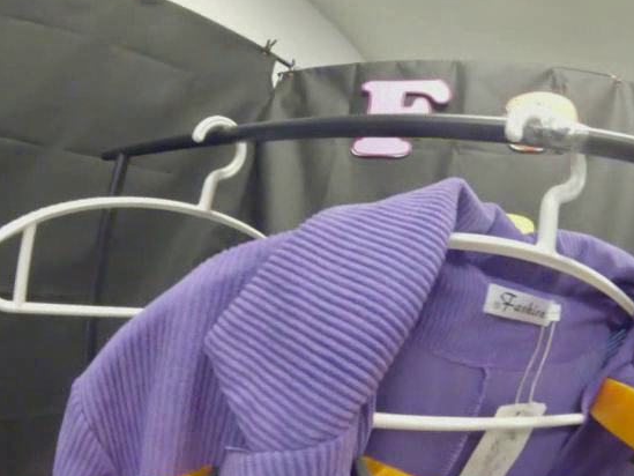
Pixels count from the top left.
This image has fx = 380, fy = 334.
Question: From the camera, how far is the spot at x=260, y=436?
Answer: Looks like 103 mm.

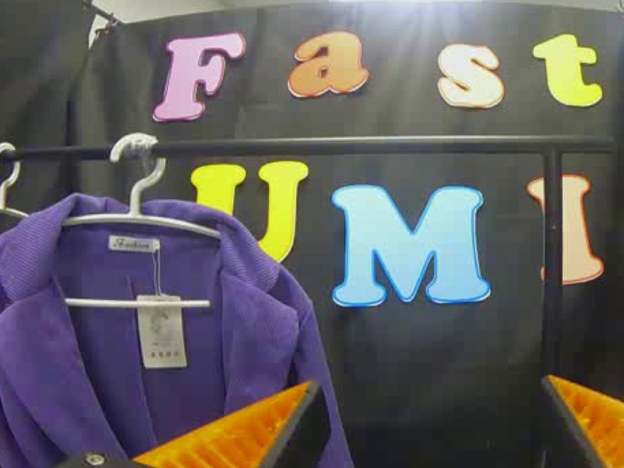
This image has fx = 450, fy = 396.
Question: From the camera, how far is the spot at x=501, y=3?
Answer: Looks like 1064 mm.

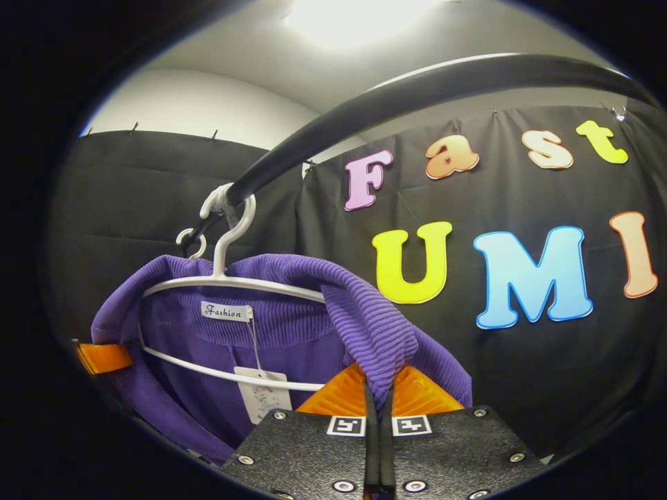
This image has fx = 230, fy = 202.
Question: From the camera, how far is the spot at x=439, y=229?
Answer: Looks like 690 mm.

